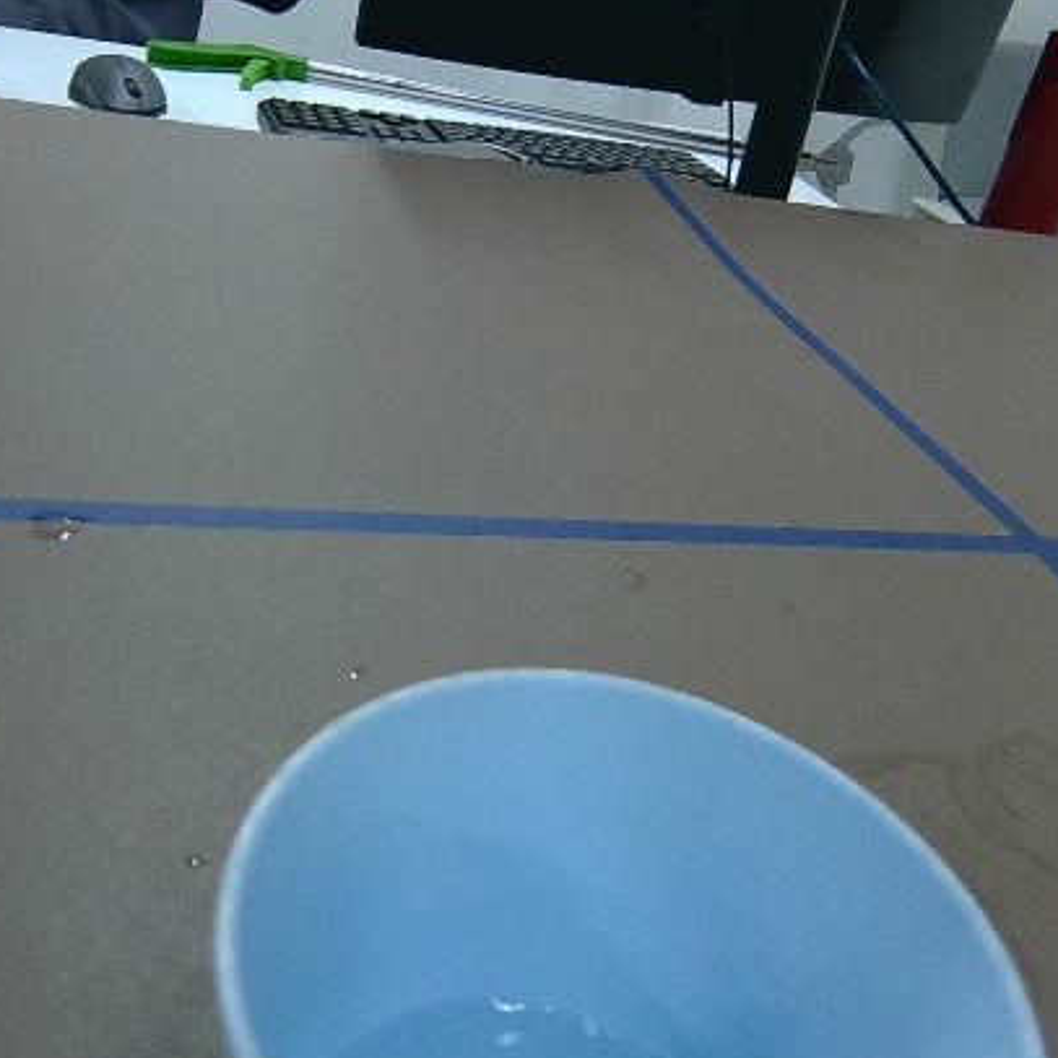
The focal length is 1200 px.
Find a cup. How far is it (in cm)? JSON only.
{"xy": [409, 963], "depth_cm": 18.7}
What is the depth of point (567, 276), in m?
0.545
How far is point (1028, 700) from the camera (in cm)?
31.6
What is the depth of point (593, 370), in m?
0.453
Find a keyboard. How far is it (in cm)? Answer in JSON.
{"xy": [570, 152], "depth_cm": 111.6}
